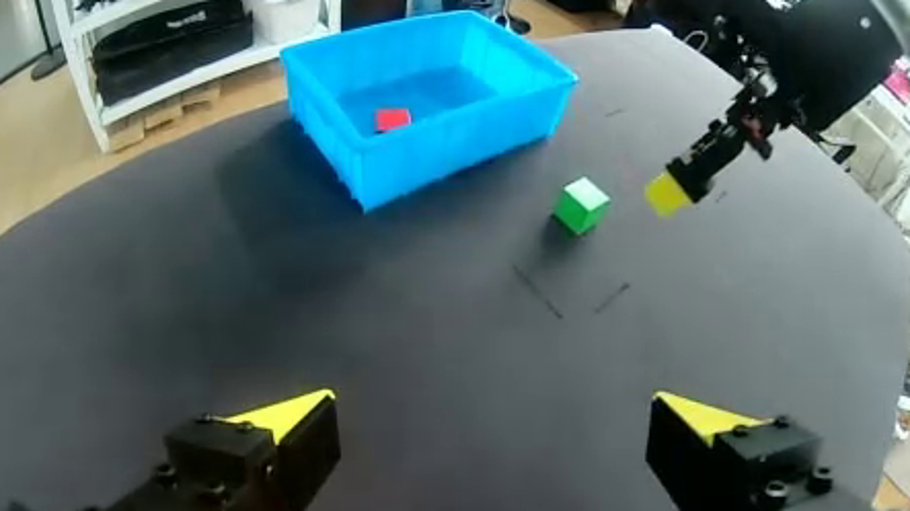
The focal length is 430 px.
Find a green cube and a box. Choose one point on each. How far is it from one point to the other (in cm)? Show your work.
Green cube: at (582, 206), depth ≈ 33.3 cm
Box: at (329, 130), depth ≈ 30.4 cm
Offset in the image plane ≈ 20.2 cm
Depth offset = 33.3 − 30.4 = 2.9 cm
Straight-line distance = √(offset in the image plane² + depth offset²) = √(20.2² + 2.9²) = 20.4 cm
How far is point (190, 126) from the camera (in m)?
1.33
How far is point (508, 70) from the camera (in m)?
0.43
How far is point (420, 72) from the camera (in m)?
0.45
